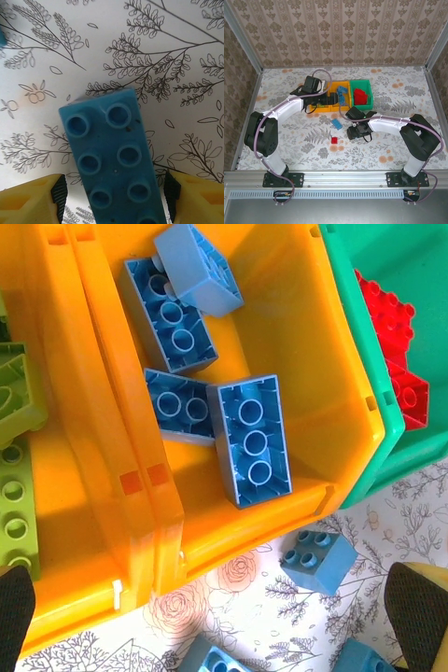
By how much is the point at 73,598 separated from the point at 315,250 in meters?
0.190

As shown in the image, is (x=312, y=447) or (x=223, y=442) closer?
(x=223, y=442)

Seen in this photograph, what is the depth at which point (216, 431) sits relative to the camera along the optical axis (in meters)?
0.186

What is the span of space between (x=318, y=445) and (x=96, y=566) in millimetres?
132

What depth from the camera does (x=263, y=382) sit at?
0.180 meters

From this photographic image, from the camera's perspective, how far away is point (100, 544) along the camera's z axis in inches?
7.10

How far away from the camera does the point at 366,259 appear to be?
269 mm

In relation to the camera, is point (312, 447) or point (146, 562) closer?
point (146, 562)

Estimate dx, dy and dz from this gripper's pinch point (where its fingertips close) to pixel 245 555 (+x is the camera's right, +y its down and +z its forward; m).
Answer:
(0.017, 0.032, 0.131)

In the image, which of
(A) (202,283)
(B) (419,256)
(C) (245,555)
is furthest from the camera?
(B) (419,256)

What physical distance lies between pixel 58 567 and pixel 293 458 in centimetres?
14.6

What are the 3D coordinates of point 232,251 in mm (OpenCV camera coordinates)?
(5, -116, 214)

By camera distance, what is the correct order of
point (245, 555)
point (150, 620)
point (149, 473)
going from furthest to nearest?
point (245, 555), point (150, 620), point (149, 473)

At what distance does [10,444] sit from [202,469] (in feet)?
0.337

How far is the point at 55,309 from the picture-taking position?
0.121m

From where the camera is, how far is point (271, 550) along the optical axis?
0.234 meters

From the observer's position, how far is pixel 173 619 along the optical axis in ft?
0.653

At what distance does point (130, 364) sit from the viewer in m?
0.125

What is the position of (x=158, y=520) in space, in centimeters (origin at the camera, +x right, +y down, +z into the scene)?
(-2.2, 2.5, 12.3)

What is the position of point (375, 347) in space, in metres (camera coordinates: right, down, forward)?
(0.074, -0.049, 0.183)

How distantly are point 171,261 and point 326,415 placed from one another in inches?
4.34

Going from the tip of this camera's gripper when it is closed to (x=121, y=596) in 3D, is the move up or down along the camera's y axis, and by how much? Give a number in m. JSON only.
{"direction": "down", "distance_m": 0.027}

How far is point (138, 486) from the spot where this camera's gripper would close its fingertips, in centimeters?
4.3

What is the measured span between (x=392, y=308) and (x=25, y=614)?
250 millimetres

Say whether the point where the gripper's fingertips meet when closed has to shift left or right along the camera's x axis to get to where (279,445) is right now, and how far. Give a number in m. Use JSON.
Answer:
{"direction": "right", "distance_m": 0.032}

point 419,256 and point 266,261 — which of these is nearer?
point 266,261

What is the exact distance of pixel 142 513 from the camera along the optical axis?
121 mm
